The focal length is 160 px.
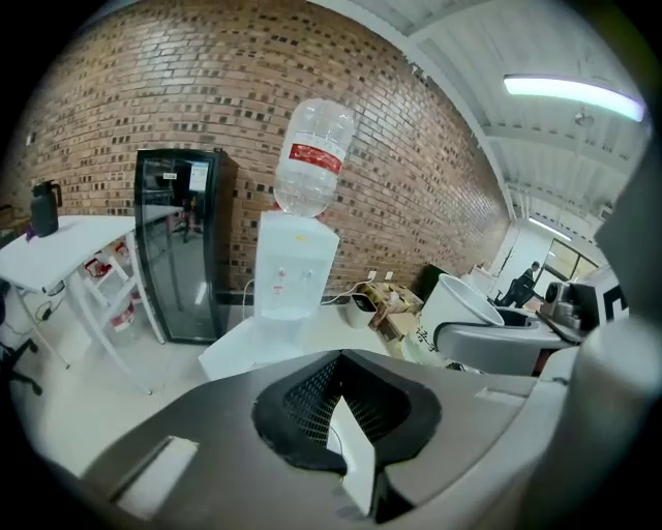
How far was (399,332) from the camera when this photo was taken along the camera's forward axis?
1092 mm

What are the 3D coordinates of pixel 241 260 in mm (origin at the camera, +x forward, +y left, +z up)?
(999, 646, 42)

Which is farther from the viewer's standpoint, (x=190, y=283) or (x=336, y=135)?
(x=190, y=283)

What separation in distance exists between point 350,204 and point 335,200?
0.395 feet

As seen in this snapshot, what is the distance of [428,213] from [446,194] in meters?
0.35

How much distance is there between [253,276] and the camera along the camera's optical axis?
1.09 meters

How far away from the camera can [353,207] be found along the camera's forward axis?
112.1cm

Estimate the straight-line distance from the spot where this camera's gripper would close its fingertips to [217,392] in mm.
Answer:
86

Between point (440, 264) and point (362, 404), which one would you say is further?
point (440, 264)

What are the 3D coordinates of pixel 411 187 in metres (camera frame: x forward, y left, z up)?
(1.211, -0.683, 0.694)

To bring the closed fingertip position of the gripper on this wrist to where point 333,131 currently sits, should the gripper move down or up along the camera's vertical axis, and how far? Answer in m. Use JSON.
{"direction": "up", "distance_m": 0.496}

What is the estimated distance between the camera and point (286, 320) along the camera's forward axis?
656mm

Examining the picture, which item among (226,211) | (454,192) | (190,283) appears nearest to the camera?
(190,283)

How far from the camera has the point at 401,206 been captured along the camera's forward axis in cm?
127.1

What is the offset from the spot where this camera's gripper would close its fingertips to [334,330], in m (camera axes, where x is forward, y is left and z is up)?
(1.103, 0.001, -0.471)

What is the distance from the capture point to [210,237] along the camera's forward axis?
0.52m

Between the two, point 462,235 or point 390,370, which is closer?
point 390,370

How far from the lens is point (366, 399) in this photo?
74 millimetres

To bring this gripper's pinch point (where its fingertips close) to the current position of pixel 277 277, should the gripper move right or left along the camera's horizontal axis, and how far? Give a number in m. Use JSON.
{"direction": "left", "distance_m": 0.217}

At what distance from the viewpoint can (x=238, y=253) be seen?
3.173 feet

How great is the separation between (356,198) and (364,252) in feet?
1.57

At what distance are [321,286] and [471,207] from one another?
2.42m

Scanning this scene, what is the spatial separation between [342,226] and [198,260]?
0.94 meters

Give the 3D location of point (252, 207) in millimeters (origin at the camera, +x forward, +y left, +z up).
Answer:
(871, 502, 365)

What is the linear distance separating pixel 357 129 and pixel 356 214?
1.992 ft

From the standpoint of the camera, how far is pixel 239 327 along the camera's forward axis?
0.57 meters

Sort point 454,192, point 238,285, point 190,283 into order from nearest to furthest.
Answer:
point 190,283, point 238,285, point 454,192
